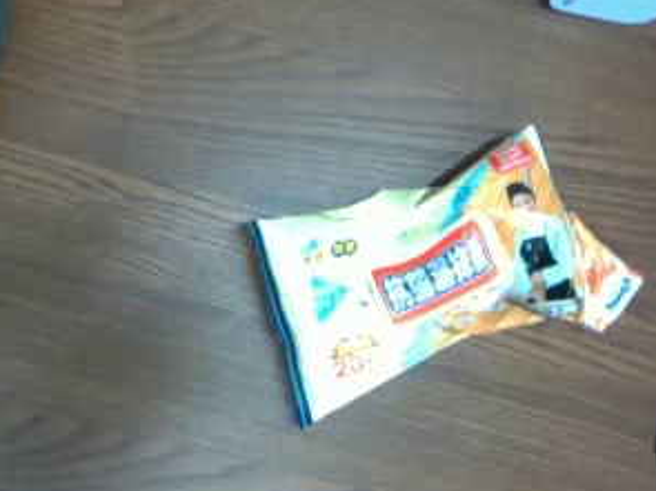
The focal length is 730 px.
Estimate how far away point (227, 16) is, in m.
0.53
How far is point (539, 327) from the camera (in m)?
0.52
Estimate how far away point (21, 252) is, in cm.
48.0
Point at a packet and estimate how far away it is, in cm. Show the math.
Location: (405, 272)
Edge pixels: (277, 322), (580, 224)
Apparent size = √((580 − 277)² + (322 − 224)²) = 318 px
Actual size ≈ 21.3 cm
Depth = focal length × actual size / apparent size = 730 × 21.3 / 318 = 48.9 cm
